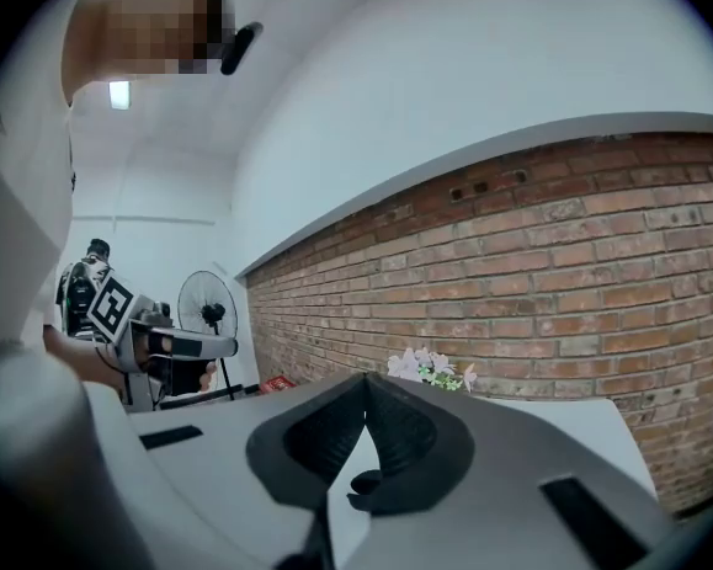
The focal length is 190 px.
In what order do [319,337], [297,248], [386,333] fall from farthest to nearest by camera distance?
[297,248], [319,337], [386,333]

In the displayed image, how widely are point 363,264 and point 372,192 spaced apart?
0.952 feet

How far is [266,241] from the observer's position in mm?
1142

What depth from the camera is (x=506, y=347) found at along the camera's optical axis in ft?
1.331

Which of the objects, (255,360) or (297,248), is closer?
(297,248)

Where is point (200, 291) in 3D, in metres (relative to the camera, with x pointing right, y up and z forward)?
(-1.419, -0.062, 1.425)

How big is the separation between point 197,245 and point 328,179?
6.706 feet

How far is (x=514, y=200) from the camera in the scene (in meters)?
0.375

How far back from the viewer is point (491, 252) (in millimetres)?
431

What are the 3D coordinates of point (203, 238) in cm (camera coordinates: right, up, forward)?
(-180.5, 53.9, 183.1)

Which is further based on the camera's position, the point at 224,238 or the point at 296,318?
the point at 224,238

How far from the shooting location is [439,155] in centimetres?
38.2

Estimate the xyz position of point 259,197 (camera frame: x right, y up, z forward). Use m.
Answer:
(-0.760, 0.672, 1.281)

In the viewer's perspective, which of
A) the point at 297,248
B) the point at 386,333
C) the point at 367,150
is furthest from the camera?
the point at 297,248

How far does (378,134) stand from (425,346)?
71.9 cm

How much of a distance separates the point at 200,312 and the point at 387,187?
182.4 cm

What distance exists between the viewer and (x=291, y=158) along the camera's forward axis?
918 millimetres

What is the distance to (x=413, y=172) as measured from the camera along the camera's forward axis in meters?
0.459

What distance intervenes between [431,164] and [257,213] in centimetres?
130.8

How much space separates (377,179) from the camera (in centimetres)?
51.7

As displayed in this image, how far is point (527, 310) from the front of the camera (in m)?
0.370

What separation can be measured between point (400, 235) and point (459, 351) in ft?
1.409
